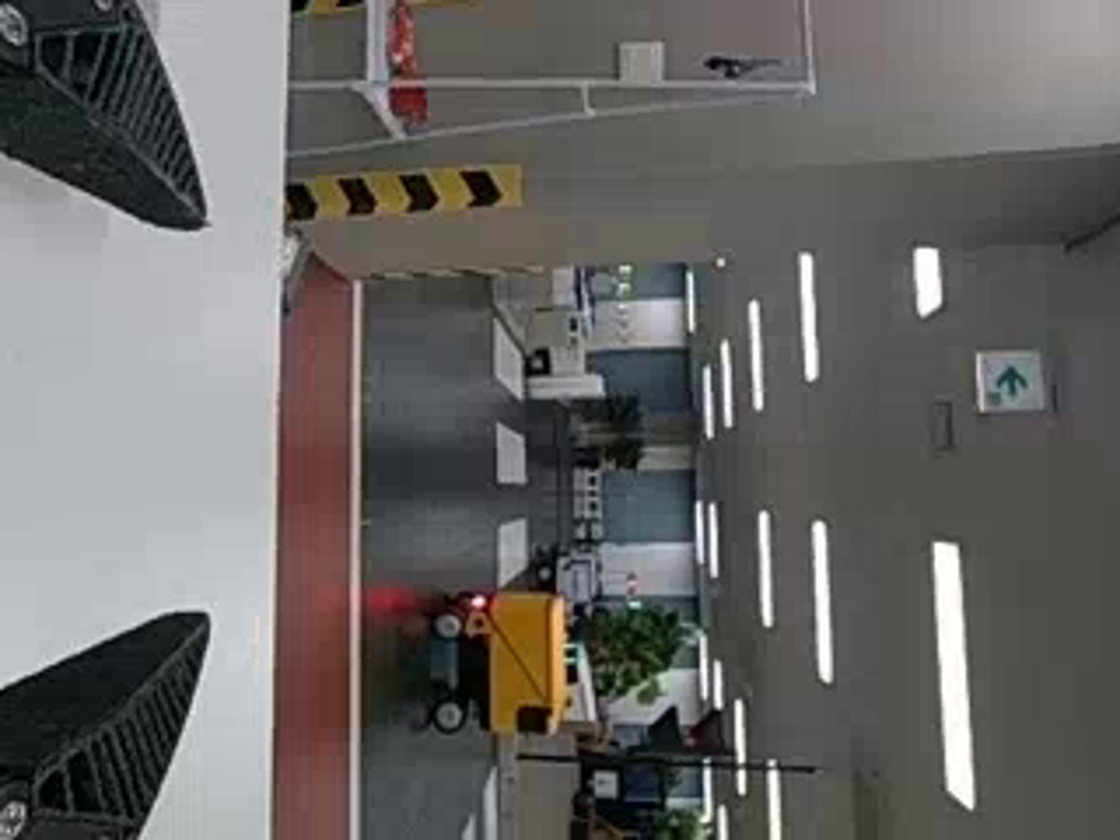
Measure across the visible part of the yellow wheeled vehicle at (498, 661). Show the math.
True span: about 72.9 cm
Opposite edges: (498, 593), (498, 729)
Span in pixels = 729 - 593 = 136 px
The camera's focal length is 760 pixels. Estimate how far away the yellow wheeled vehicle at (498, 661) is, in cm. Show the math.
Distance from the camera = focal length * true span / span in pixels = 760 * 72.9 / 136 = 407.4 cm
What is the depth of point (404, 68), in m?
2.054
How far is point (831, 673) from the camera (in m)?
5.930
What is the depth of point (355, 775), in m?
3.281
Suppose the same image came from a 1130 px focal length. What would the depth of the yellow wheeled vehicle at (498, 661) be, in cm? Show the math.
Distance from the camera = focal length * true span / span in pixels = 1130 * 72.9 / 136 = 605.7 cm
